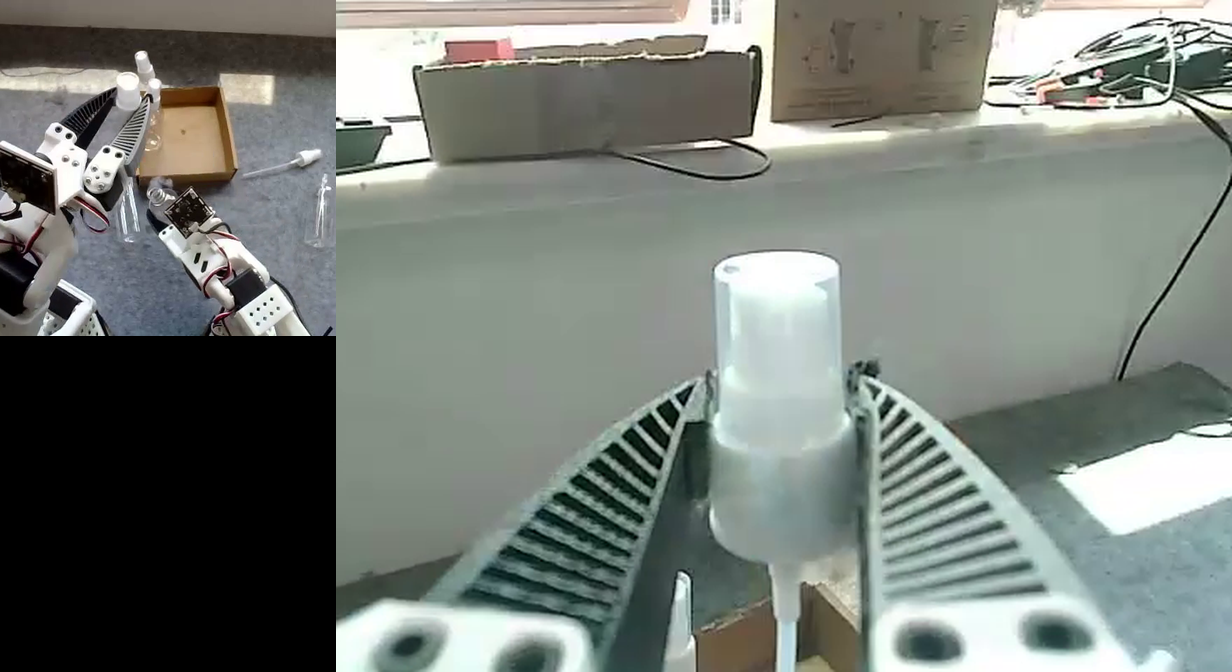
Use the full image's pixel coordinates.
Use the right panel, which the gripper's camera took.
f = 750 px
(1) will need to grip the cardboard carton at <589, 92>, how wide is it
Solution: About 5.2cm
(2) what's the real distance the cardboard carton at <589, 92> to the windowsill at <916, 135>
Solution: About 22.8cm
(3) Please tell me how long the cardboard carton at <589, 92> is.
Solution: About 18.3cm
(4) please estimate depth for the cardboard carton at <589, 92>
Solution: About 40.8cm
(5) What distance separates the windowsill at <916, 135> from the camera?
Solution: About 51.7cm
